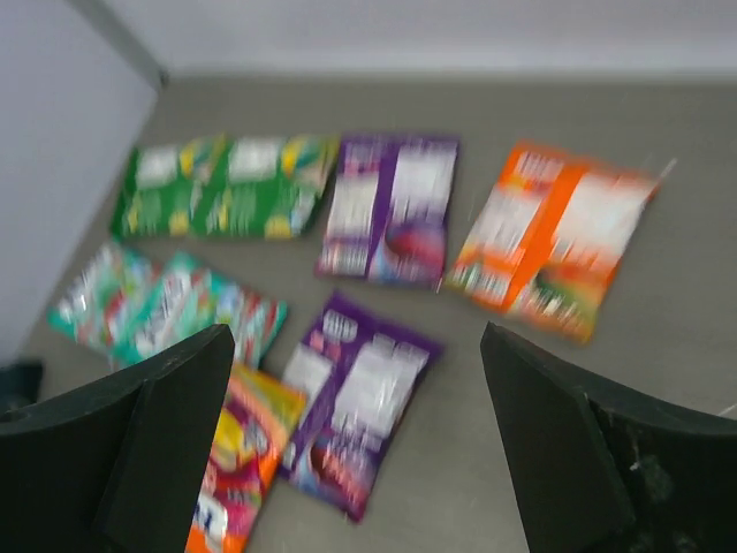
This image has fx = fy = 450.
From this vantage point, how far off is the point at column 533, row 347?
~11.9 centimeters.

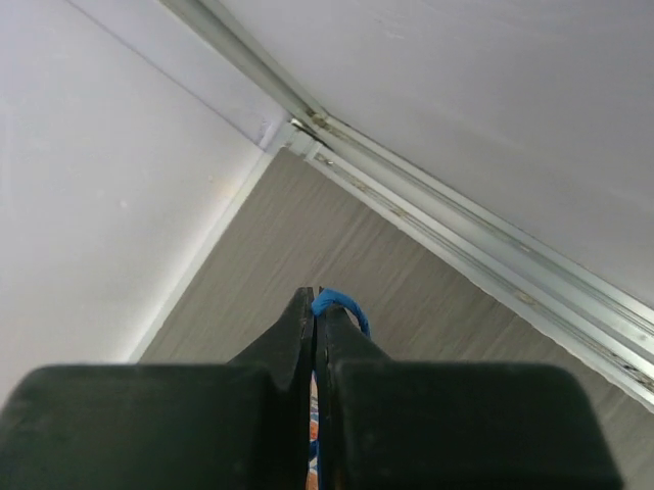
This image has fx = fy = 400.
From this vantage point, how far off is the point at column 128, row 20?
~33.1 centimeters.

